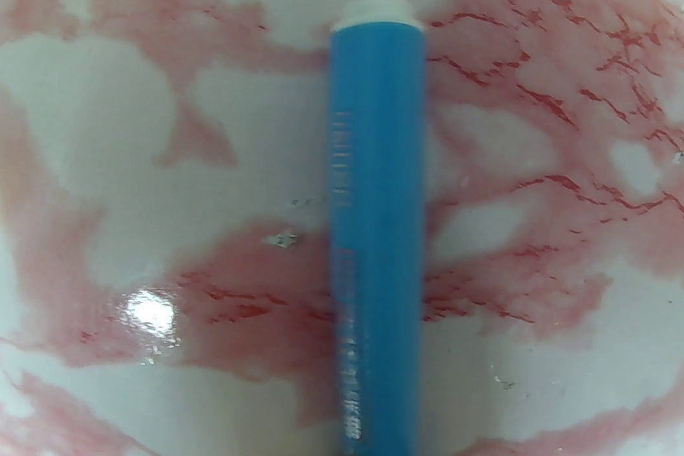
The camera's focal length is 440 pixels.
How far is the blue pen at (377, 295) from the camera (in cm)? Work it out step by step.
Actual size ≈ 1.4 cm
Endpoints: (333, 295), (421, 295)
Size in the image = 421 - 333 = 88 px
Depth = focal length · actual size / size in the image = 440 · 1.4 / 88 = 7.0 cm
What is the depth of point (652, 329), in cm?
10.4
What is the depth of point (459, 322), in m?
0.088
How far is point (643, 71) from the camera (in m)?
0.085
